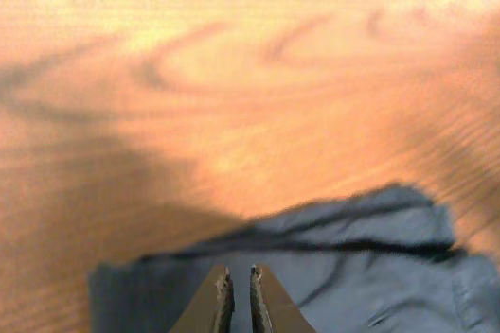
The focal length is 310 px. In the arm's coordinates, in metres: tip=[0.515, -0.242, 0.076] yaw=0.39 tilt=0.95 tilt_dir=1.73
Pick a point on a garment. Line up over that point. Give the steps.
Garment: pixel (377, 280)
Where the gripper would land: (192, 298)
Error right in the image: about 0.118 m
Error up in the image: about 0.014 m
Image right, in the arm's axes = (cos(yaw), sin(yaw)) = (cos(0.39), sin(0.39)) = (0.925, 0.380)
Image up, in the arm's axes = (-sin(yaw), cos(yaw)) = (-0.380, 0.925)
Move = error right * image right + error up * image up = 0.118 * (0.925, 0.380) + 0.014 * (-0.380, 0.925) = (0.104, 0.058) m
New position = tip + move = (0.515, -0.242) + (0.104, 0.058) = (0.619, -0.184) m
Distance to move = sqrt(0.104^2 + 0.058^2) = 0.119 m
Already lined up (within 0.02 m)? 0.119 >= 0.02, so no
